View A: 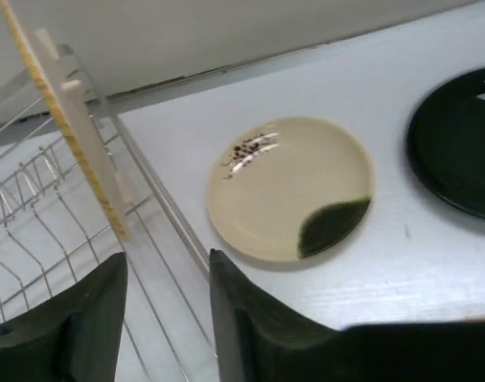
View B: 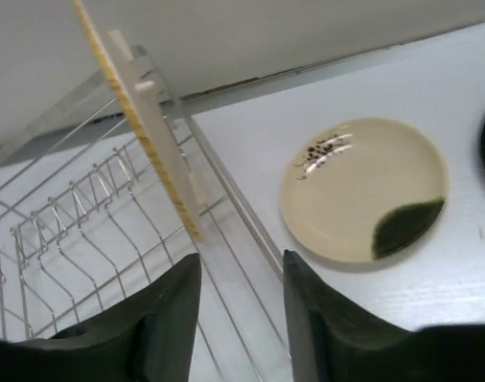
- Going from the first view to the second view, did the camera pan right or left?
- left
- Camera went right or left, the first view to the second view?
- left
